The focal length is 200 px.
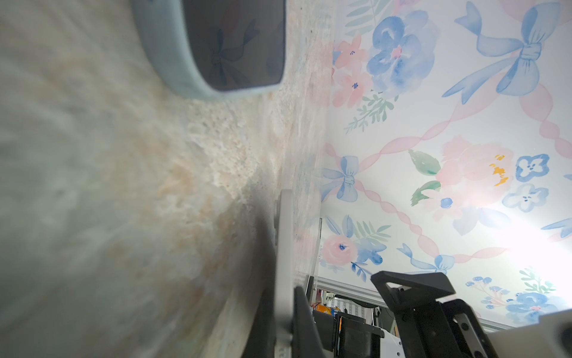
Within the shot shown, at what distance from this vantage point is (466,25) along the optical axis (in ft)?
1.292

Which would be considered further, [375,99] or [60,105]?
[375,99]

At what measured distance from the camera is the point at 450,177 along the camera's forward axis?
509 millimetres

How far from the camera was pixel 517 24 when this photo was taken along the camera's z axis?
1.223 feet

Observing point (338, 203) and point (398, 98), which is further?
point (338, 203)

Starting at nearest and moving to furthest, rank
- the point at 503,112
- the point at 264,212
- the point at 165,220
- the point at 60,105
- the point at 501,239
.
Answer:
1. the point at 60,105
2. the point at 165,220
3. the point at 264,212
4. the point at 503,112
5. the point at 501,239

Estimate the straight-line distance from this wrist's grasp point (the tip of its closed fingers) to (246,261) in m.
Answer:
0.026

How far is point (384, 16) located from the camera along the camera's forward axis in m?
0.425

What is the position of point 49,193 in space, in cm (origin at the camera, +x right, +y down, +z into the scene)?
(-3.6, 0.1, 3.1)

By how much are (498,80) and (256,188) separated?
0.585m

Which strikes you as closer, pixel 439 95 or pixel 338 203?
pixel 439 95

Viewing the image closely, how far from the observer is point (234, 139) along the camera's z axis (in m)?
0.082

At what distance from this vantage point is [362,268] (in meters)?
0.734

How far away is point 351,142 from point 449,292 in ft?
1.374

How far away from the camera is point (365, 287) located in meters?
0.770

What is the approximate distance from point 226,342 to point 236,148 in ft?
0.290

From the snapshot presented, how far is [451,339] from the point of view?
7.35 inches

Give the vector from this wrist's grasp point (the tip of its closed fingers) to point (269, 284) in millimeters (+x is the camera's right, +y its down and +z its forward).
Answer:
(-8, 24, 64)

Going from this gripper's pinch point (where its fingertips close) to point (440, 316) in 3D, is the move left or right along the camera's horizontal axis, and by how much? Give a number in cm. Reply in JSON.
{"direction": "right", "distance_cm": 16.2}

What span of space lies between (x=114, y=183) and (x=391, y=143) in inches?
23.16

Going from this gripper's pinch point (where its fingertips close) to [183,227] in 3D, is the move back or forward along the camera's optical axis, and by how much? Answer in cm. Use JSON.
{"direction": "back", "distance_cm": 3.4}

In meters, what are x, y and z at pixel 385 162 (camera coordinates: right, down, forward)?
(0.285, -0.053, 0.548)

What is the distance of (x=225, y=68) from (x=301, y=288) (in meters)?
0.086

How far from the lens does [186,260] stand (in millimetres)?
63

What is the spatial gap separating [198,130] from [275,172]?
82 millimetres

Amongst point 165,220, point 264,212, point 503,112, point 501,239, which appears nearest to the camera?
point 165,220

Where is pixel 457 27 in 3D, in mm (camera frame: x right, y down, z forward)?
(352, -291, 398)
